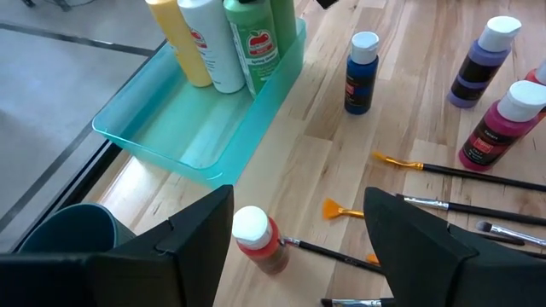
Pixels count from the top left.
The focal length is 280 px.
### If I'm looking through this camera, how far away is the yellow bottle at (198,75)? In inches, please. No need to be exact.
Roughly 16 inches from the viewpoint.

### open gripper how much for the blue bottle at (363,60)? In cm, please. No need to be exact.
About 3 centimetres, judging by the image.

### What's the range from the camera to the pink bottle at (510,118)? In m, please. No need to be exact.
0.23 metres, roughly.

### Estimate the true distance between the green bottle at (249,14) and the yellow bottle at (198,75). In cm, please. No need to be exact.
16 centimetres

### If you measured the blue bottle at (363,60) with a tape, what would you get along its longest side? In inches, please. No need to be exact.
around 4 inches

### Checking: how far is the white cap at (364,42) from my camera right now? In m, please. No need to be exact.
0.28 metres.

